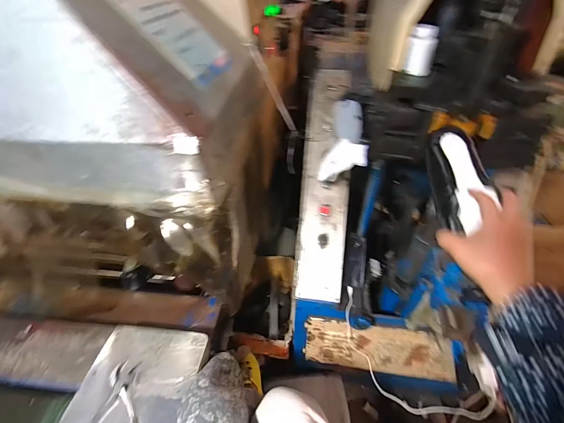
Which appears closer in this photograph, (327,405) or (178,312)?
(178,312)

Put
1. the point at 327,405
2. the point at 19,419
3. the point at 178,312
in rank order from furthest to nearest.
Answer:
the point at 327,405 → the point at 178,312 → the point at 19,419

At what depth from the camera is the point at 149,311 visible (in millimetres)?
796

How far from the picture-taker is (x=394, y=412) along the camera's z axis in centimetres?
116.1

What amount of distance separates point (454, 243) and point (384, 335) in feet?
1.955

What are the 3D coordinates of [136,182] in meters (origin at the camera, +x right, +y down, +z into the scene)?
(-0.273, -0.054, 0.559)

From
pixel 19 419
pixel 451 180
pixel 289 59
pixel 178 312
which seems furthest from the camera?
pixel 289 59

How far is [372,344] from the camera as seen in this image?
3.249 ft

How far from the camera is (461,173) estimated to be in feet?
1.638

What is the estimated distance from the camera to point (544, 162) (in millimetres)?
682

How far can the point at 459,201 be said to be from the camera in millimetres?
485

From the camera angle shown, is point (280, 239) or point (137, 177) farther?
point (280, 239)

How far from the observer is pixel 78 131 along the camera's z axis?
1.613 feet

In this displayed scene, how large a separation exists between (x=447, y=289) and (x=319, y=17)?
5.952 feet

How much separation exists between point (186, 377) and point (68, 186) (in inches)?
17.21

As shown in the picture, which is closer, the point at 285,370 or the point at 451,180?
the point at 451,180

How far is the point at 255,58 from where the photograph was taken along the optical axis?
0.821 metres

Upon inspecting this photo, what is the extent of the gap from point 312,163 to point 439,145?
0.459 meters

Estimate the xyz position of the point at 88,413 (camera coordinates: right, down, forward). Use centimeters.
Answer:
(-35.6, 37.1, 54.9)

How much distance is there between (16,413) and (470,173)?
948 mm

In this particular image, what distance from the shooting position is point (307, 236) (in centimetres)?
91.2

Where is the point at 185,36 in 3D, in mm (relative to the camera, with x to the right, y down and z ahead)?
(-189, -342, 584)

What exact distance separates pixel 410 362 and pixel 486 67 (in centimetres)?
91.3
